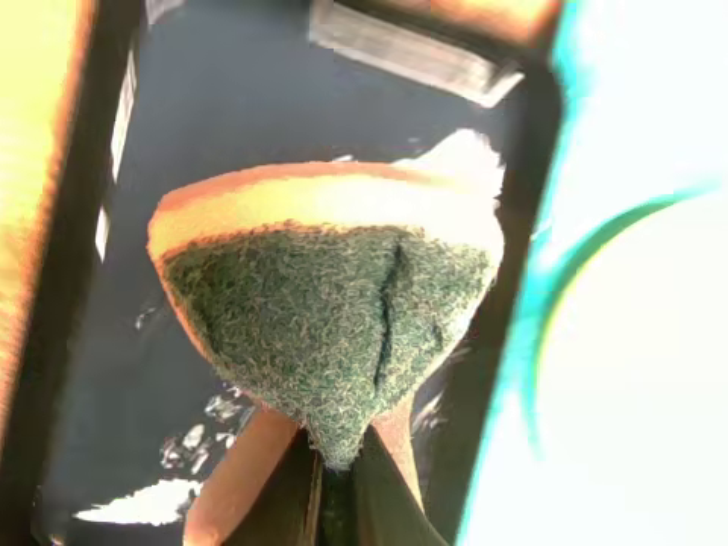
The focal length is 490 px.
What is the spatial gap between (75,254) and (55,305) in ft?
0.073

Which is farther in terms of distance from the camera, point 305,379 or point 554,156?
point 554,156

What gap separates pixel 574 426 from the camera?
24.7 centimetres

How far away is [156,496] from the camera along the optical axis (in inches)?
8.38

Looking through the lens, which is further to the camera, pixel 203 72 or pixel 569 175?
pixel 569 175

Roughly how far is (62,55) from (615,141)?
0.240m

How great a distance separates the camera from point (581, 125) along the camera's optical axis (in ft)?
0.744

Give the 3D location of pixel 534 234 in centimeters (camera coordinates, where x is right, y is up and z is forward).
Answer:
(7.7, 1.8, 22.9)

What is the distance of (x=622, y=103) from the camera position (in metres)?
0.229

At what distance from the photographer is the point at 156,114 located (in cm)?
19.4

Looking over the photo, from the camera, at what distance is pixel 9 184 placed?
190 millimetres

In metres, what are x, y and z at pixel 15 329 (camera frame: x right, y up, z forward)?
(-0.146, -0.024, 0.197)

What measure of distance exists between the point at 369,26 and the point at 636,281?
0.171 meters

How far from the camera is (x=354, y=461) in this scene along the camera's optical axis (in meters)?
0.077

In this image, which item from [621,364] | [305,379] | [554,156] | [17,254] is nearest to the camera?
[305,379]

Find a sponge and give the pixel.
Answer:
(334, 305)

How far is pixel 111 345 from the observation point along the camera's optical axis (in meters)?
0.201

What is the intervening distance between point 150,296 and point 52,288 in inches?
1.48
